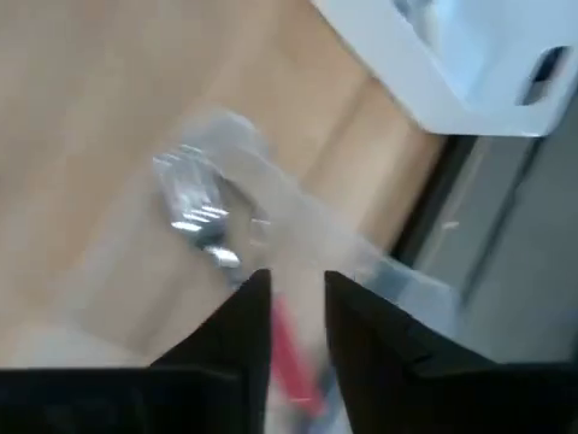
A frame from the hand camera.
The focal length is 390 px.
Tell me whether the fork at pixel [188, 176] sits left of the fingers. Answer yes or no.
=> yes
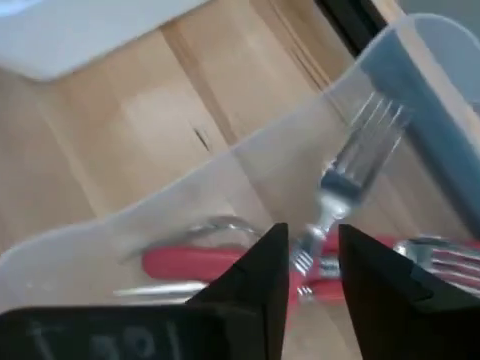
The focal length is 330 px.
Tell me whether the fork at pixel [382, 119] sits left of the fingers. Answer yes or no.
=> no
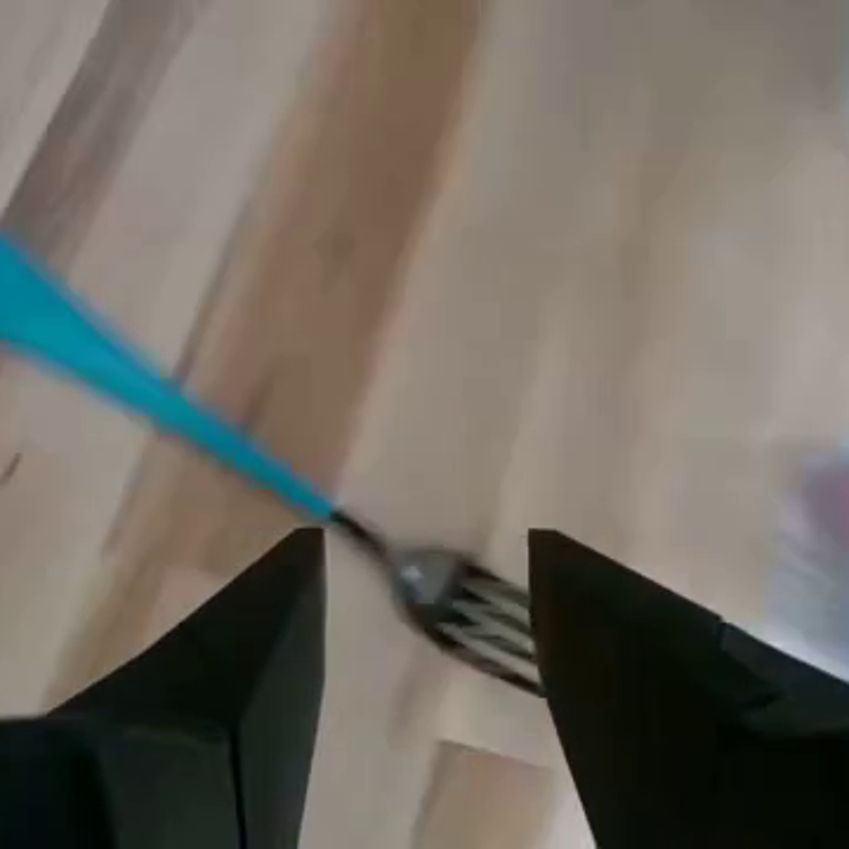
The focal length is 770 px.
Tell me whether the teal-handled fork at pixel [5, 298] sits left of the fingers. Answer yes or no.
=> yes
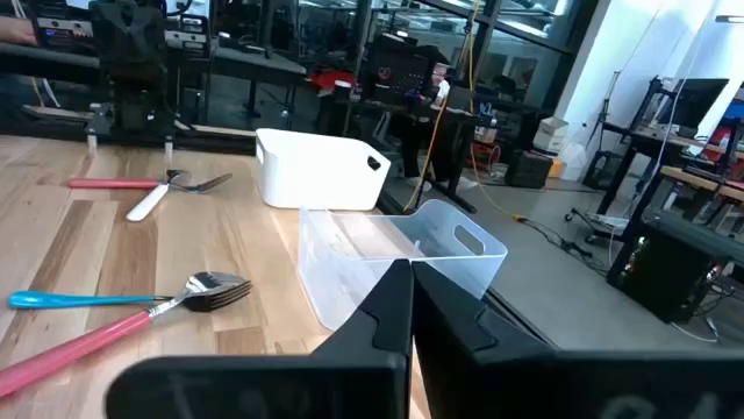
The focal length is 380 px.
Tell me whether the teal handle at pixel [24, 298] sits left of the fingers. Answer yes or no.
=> yes
